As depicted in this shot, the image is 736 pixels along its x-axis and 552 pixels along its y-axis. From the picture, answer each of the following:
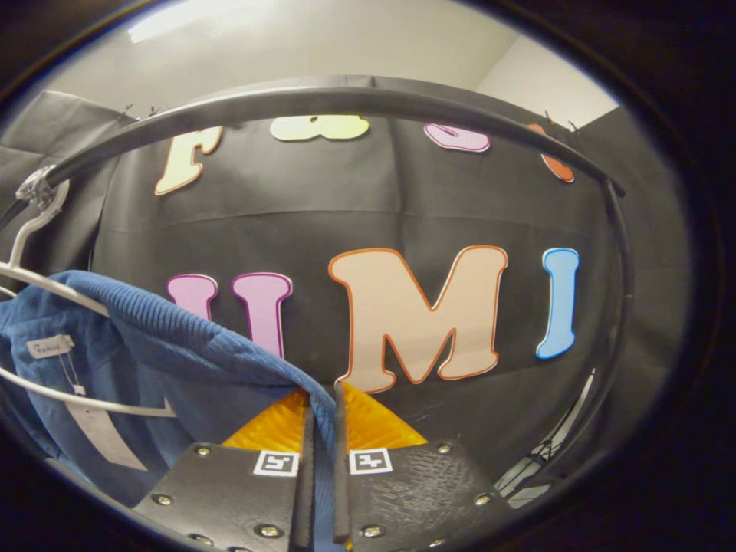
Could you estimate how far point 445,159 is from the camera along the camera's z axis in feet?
1.713

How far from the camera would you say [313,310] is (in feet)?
1.354

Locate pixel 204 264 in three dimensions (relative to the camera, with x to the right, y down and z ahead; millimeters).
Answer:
(-322, -28, 408)

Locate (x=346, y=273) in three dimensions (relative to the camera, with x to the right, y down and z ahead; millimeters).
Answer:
(-34, -5, 397)

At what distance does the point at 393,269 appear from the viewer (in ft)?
1.332

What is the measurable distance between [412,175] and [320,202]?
0.215 m

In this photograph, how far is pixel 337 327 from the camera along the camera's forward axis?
0.414 m

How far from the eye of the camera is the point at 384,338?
415 mm

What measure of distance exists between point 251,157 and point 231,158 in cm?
5.4

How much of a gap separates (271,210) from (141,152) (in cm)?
64.1

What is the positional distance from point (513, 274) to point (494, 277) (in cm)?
6.4

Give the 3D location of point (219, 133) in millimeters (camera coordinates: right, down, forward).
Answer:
(-385, -459, 478)

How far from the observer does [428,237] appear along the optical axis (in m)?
0.453

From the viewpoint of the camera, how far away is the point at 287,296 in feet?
1.350

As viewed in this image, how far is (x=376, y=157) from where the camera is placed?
0.489m

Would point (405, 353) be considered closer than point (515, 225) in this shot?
Yes

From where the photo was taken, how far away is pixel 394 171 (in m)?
0.483

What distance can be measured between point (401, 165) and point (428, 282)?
0.963 ft

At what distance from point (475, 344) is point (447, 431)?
0.814ft

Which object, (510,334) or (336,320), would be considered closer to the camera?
(336,320)

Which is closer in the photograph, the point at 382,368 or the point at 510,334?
the point at 382,368
